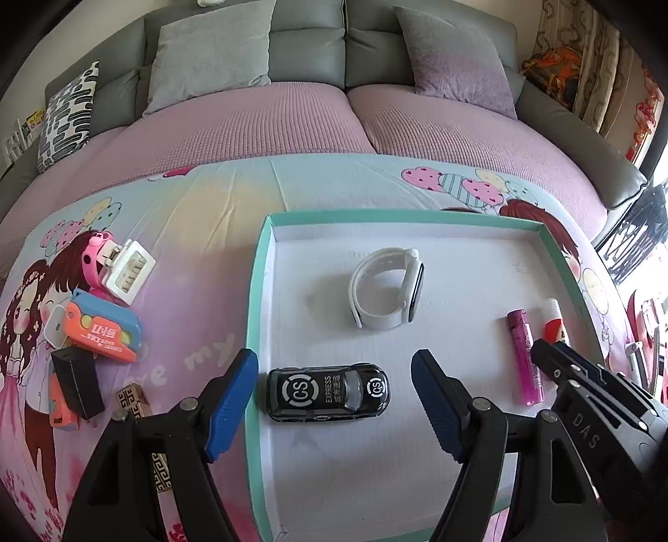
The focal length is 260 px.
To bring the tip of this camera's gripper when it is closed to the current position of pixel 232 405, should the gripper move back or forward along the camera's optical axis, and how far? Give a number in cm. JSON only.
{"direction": "back", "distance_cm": 5.2}

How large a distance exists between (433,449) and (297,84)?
83.3cm

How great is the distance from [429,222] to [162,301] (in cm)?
24.0

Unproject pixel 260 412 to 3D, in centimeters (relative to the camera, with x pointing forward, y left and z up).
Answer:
(13.3, 4.2, -7.3)

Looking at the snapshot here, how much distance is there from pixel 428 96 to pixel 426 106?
129 mm

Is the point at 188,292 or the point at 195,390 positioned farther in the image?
the point at 188,292

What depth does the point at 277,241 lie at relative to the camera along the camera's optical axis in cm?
21.2

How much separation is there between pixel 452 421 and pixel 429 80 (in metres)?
0.81

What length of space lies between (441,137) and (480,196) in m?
0.20

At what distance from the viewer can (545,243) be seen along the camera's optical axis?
21.0 cm

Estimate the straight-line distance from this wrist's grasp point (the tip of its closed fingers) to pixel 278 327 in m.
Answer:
0.06

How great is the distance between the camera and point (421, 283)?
161 millimetres

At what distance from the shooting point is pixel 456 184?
279mm

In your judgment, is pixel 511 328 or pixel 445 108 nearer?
pixel 511 328

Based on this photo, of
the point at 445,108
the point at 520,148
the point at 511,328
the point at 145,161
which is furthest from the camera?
the point at 445,108

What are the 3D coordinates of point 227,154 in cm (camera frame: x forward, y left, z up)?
(32.9, 16.0, 20.2)

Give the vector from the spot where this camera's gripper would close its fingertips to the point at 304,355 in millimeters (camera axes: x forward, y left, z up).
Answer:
(33, 18, -10)

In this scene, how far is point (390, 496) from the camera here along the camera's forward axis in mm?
117

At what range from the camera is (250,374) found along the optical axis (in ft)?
0.32

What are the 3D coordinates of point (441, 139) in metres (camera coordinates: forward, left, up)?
(0.379, -0.196, 0.269)

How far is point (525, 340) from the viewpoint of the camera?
6.21 inches

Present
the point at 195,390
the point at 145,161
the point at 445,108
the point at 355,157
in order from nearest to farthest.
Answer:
the point at 195,390 < the point at 355,157 < the point at 145,161 < the point at 445,108

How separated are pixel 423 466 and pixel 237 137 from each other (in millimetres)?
477

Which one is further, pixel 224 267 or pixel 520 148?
pixel 520 148

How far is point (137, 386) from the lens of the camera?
0.457 ft

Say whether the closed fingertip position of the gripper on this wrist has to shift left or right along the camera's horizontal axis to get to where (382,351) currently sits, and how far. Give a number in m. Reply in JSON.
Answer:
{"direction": "right", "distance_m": 0.033}

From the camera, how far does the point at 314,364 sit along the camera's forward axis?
0.16 meters
